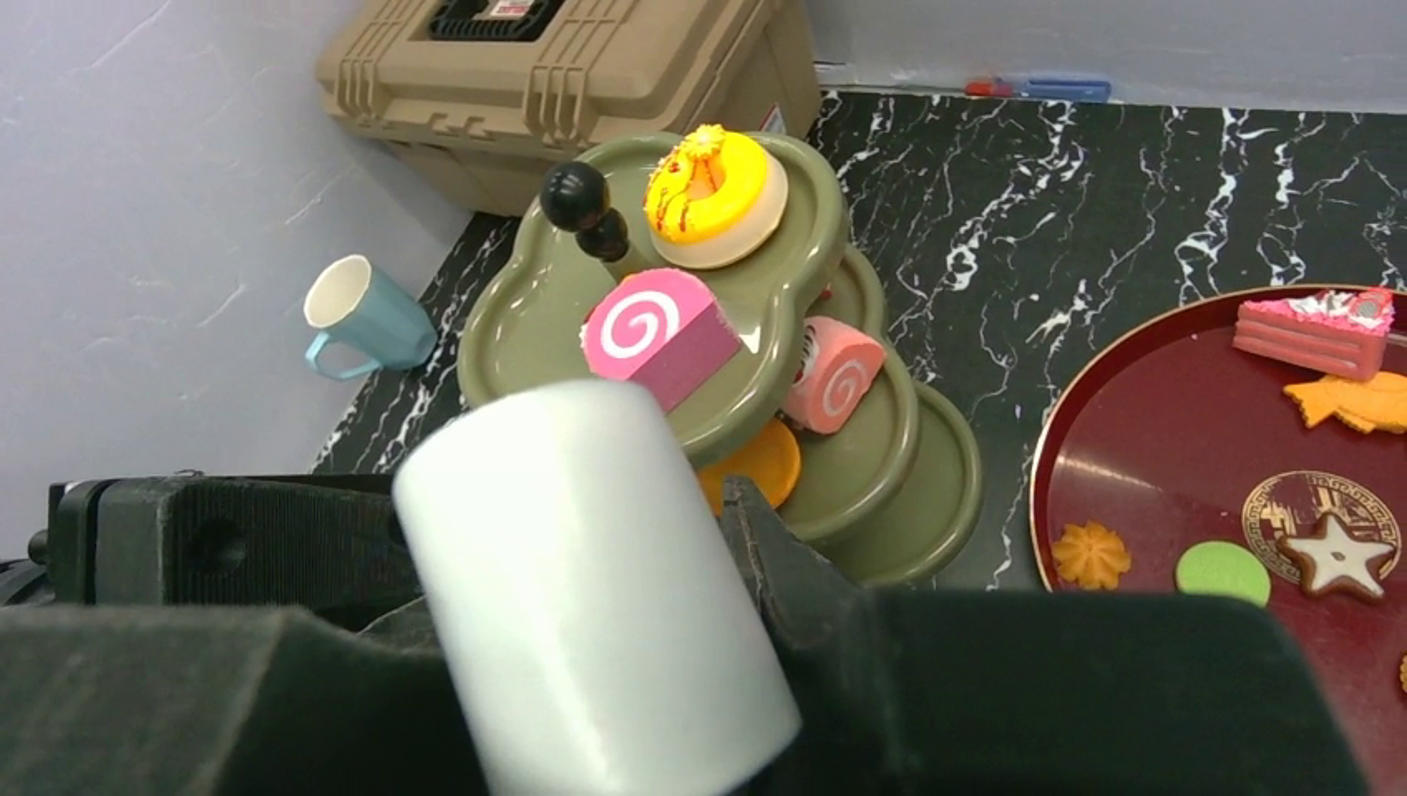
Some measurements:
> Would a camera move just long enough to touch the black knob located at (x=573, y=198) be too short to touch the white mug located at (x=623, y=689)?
No.
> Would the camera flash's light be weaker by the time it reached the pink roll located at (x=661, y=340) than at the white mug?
Yes.
